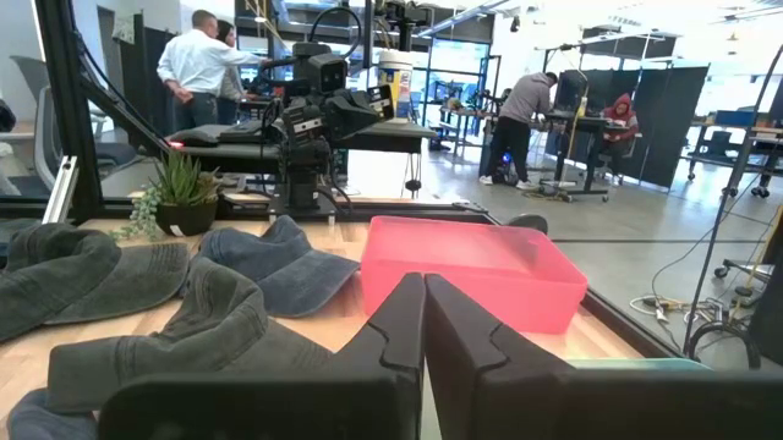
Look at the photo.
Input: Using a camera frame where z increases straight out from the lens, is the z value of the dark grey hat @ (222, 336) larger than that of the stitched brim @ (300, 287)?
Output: No.
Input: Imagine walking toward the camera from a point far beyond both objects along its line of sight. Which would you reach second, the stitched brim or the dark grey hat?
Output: The dark grey hat.
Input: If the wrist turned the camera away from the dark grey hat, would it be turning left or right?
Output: Right.
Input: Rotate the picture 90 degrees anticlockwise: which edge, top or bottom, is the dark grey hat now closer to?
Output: Bottom.
